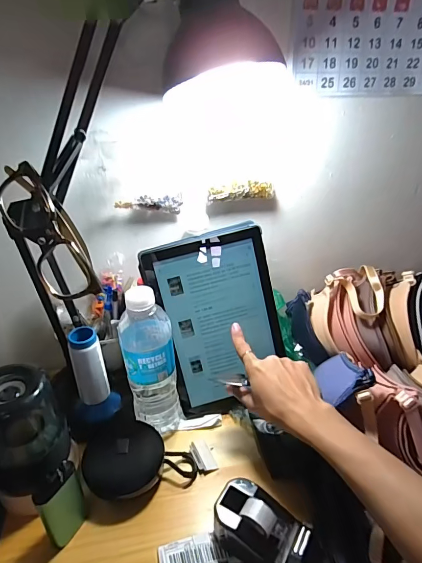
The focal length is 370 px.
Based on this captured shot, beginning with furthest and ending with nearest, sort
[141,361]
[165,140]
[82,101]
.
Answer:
[165,140] > [141,361] > [82,101]

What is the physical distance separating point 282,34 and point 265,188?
175 mm

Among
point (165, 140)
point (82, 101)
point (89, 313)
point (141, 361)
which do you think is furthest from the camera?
point (89, 313)

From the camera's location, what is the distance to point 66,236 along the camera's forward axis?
14.70 inches

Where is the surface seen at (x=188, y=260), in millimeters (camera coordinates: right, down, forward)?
(-29, -27, 480)

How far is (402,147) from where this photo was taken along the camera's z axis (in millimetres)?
529

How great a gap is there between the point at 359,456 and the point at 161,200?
1.184 feet

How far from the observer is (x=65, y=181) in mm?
388

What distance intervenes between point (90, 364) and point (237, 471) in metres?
0.222

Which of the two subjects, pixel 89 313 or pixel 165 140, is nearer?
pixel 165 140

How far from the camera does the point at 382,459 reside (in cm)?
31.9

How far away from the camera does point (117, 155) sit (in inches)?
18.25

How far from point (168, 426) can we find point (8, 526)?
0.206 metres

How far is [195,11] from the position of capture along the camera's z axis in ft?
1.142

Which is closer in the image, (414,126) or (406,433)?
(406,433)

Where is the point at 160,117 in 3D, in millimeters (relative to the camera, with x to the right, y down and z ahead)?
(-61, -199, 454)

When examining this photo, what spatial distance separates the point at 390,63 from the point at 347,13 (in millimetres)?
82

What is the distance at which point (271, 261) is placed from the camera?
0.591 m

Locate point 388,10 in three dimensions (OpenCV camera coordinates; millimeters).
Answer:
(206, -314, 434)

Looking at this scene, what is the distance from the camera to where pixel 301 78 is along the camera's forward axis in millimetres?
441

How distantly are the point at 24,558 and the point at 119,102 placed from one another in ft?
1.639

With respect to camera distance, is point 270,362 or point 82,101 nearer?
point 82,101

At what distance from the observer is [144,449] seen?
44.3 centimetres
